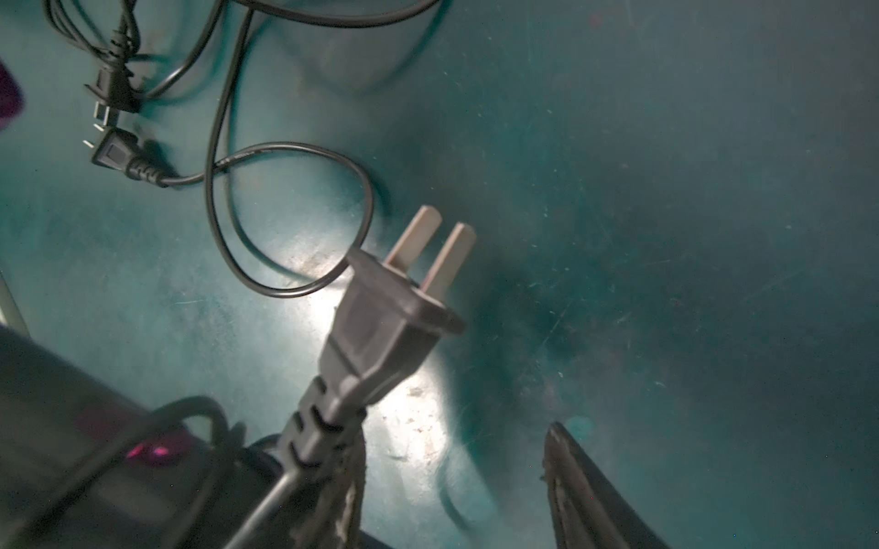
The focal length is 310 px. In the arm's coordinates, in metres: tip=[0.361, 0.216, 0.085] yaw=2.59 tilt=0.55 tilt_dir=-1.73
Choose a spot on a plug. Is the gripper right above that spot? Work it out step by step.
Plug: pixel (120, 155)
Spot straight below the gripper: (482, 374)
Gap right in the picture ≈ -0.252 m
Gap up in the picture ≈ 0.127 m
Picture right, in the arm's axes = (cos(yaw), sin(yaw)) = (cos(2.59), sin(2.59)) = (-0.852, 0.524)
Picture up, in the arm's axes = (-sin(yaw), cos(yaw)) = (-0.524, -0.852)
Move = gap right × picture right + gap up × picture up = -0.252 × (-0.852, 0.524) + 0.127 × (-0.524, -0.852) = (0.148, -0.240) m
New position = tip + move = (0.361, 0.216) + (0.148, -0.240) = (0.509, -0.024) m
Distance to move = √(0.148² + (-0.240)²) = 0.282 m
Lined up (within 0.02 m)? 0.282 ≥ 0.02, so no
